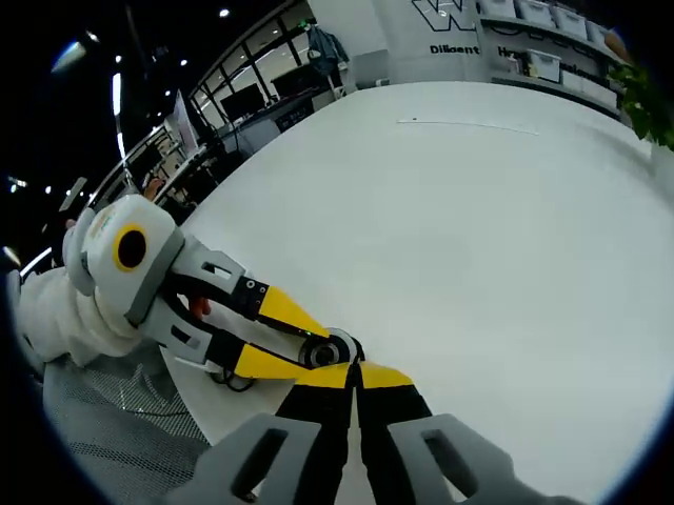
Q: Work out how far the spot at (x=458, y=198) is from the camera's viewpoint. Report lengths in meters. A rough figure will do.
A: 0.21 meters
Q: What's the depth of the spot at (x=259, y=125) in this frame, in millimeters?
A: 1745 millimeters
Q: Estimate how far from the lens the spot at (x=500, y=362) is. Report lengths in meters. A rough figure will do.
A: 0.11 meters
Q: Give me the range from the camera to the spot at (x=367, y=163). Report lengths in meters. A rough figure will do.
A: 0.31 meters
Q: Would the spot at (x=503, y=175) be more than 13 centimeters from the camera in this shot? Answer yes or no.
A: yes
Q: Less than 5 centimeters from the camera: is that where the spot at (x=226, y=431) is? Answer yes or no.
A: no
